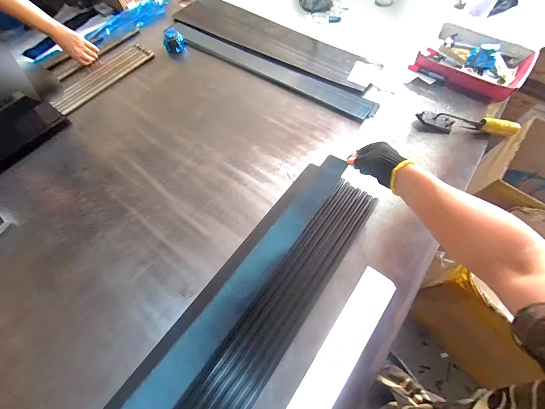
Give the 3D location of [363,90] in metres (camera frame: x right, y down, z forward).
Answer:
(0.306, -0.384, 0.777)

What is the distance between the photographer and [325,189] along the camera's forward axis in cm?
57.3

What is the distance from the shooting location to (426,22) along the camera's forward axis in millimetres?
920

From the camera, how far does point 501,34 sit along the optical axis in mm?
958

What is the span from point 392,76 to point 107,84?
1.001 metres

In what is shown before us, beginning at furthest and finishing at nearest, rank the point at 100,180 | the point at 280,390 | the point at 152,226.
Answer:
the point at 100,180, the point at 152,226, the point at 280,390

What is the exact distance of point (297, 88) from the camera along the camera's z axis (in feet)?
2.615

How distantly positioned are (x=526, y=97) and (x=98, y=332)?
235.2 cm

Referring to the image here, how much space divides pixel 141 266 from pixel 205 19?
1075 mm

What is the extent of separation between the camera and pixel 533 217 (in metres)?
0.844

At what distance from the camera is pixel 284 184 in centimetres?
63.9

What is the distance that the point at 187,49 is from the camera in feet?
2.935

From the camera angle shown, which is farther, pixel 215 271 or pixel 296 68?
pixel 296 68

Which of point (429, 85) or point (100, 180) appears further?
point (429, 85)

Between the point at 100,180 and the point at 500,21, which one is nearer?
the point at 100,180

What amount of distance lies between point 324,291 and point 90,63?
3.686 ft

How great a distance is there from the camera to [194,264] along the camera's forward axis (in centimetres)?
54.9

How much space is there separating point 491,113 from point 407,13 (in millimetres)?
583

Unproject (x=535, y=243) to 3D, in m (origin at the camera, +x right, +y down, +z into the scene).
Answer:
(0.311, 0.046, 0.273)

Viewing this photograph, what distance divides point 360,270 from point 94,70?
1133 millimetres

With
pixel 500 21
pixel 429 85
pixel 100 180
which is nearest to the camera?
pixel 100 180

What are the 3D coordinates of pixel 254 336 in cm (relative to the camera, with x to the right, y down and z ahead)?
(-3.7, 27.0, 47.5)

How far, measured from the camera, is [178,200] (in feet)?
2.044
